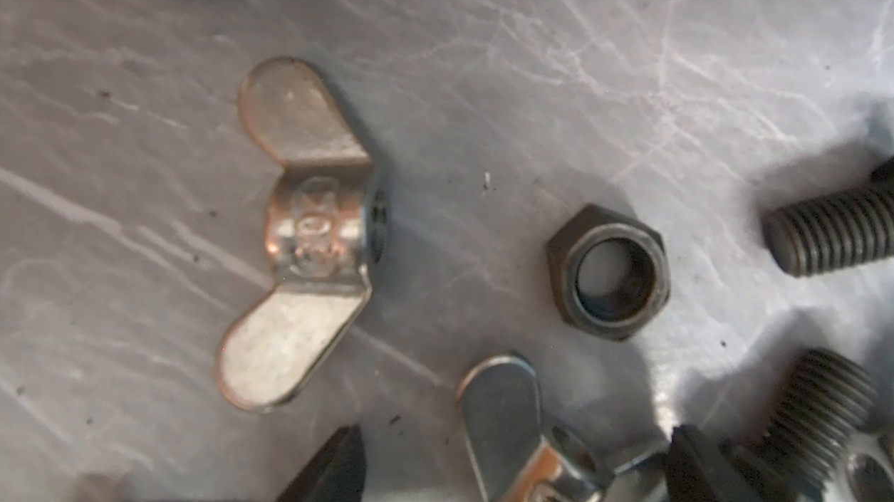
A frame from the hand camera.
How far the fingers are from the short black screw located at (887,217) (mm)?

about 82 mm

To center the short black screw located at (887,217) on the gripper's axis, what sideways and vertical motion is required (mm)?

right: 68 mm, up: 43 mm

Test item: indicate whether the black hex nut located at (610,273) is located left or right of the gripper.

right

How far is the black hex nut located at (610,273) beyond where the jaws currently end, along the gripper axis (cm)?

about 1.8 cm

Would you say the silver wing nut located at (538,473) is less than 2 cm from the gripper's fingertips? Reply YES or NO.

YES

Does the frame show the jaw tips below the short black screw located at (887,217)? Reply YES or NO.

YES

